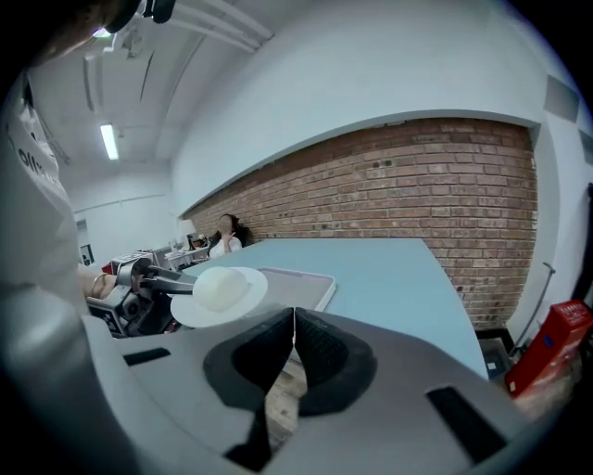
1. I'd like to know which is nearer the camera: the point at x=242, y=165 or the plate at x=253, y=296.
Pretty sure it's the plate at x=253, y=296.
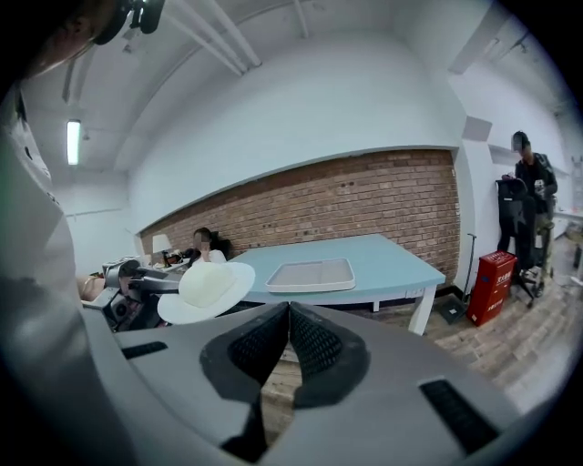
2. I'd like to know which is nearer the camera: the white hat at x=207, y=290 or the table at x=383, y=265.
Pretty sure it's the white hat.
